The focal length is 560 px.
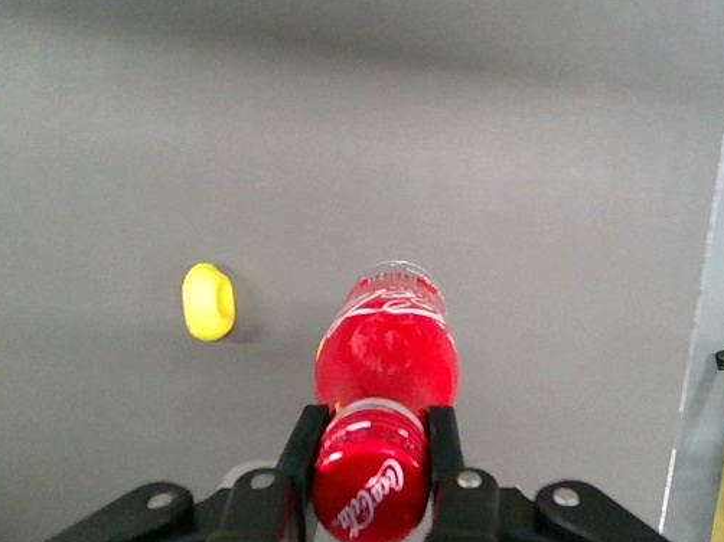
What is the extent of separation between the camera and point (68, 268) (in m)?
0.653

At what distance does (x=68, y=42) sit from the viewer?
618 millimetres

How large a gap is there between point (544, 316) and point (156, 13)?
1.803ft

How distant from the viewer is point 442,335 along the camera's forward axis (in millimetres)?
183

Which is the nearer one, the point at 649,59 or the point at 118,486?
the point at 649,59

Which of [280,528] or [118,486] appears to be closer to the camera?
[280,528]

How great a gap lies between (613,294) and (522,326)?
11.3 cm

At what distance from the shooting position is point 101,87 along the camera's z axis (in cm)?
62.3

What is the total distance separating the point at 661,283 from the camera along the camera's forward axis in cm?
62.3

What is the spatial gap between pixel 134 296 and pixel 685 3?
704 millimetres

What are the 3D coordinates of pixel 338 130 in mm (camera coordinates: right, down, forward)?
(-26, -157, 616)

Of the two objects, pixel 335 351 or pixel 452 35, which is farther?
pixel 452 35

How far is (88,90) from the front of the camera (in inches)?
24.57

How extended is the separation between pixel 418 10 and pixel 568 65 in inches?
7.00

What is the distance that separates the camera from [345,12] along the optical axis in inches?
23.56

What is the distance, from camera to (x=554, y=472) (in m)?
0.662

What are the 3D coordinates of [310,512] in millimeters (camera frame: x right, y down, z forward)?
(-11, 55, 129)

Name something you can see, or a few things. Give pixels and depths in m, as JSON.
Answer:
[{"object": "coke bottle", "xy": [385, 348], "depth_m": 0.168}, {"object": "yellow fruit", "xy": [208, 300], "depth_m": 0.601}]
